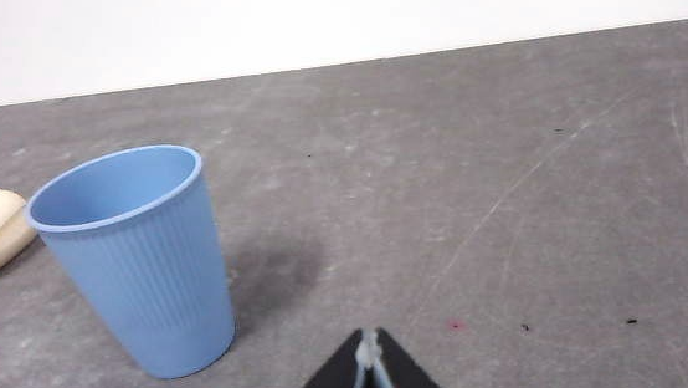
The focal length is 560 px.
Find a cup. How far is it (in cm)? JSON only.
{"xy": [124, 220], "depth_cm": 24.1}
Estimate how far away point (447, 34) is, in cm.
70.8
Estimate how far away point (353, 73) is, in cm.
69.6
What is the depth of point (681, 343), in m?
0.27
